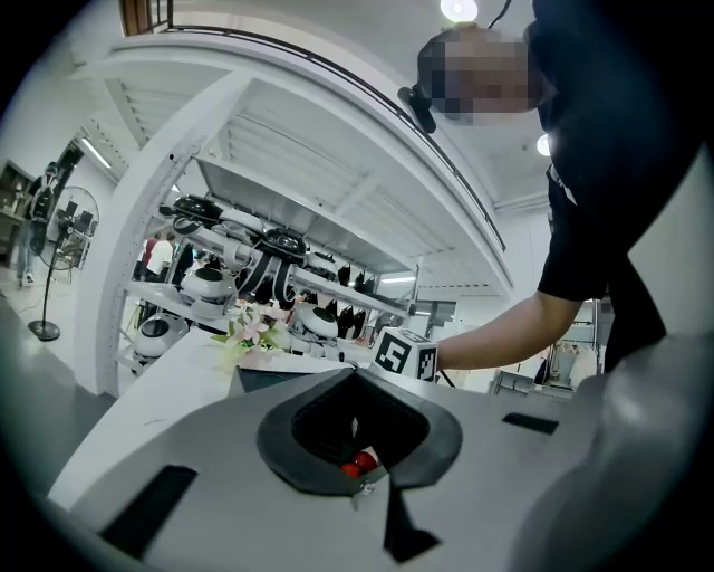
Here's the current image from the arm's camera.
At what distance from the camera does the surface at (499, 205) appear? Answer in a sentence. From the look of it, the surface at (499, 205) is 342 cm from the camera.
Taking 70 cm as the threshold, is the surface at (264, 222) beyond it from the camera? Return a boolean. true
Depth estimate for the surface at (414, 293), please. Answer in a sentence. The range from the camera to the surface at (414, 293) is 143 cm.
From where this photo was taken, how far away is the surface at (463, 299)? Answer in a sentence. Along the camera's viewing axis, the surface at (463, 299) is 400 cm out.
